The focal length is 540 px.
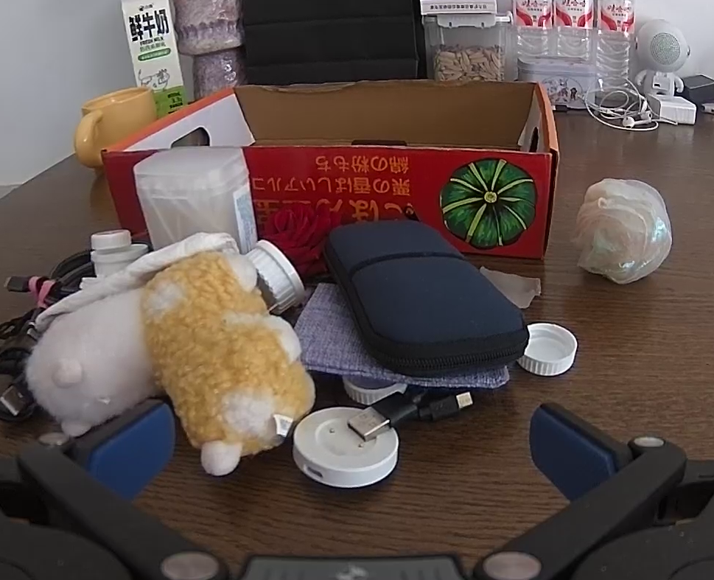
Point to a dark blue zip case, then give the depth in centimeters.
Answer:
(419, 298), 23.8 centimeters

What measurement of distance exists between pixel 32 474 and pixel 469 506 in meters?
0.16

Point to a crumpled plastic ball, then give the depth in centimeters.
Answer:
(625, 228), 27.6 centimeters

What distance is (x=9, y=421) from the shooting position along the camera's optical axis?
237mm

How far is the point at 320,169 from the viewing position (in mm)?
341

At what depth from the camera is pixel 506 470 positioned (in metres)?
0.20

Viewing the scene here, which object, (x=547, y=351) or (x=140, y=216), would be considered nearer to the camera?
(x=547, y=351)

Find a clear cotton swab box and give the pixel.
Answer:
[194,195]

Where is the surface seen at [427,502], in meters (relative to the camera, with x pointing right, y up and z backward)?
(0.026, -0.080, -0.195)

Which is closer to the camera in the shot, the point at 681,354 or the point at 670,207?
the point at 681,354

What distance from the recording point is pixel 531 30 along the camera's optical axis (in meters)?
0.69

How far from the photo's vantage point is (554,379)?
9.63 inches

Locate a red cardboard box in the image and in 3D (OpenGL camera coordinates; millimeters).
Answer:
(353, 188), at (-2, 64, -343)

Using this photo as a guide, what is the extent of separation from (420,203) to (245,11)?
0.56 metres

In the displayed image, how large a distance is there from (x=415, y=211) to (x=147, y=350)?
0.619ft

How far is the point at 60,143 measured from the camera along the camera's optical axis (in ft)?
3.41

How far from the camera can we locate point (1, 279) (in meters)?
0.38

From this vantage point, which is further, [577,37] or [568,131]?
[577,37]

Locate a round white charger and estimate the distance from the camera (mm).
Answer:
(345, 455), 200 mm

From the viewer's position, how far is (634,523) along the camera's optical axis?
0.221 ft

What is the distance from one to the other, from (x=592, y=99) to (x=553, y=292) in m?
0.48

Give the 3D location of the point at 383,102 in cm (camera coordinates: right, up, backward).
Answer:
(2.7, 18.8, -53.1)
